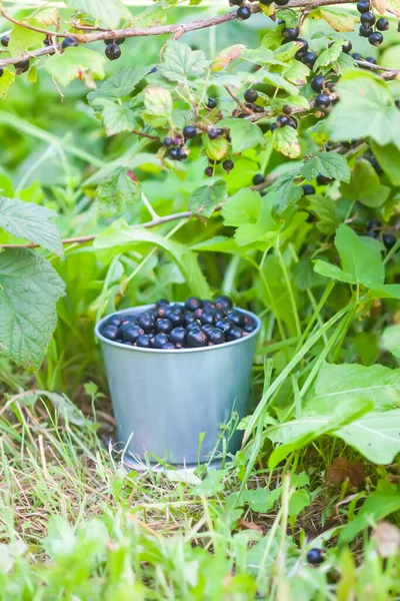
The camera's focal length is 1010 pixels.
What width must the gripper clear to close on the small metal bucket at [177, 397]? 10.7 cm
Give me the range from the camera to the pile of black berries at [181, 326]. 66.6 cm
If I'm looking through this camera, how far away is the large green leaf at [151, 238]? 68.0 cm
what length is the bucket base at [169, 468] 6.9 cm
How much distance separates the camera from the bucket base at [169, 468]? 63.4 cm
So how far is the pile of black berries at [181, 326] from the large green leaf at [151, 238]? 6.3 cm
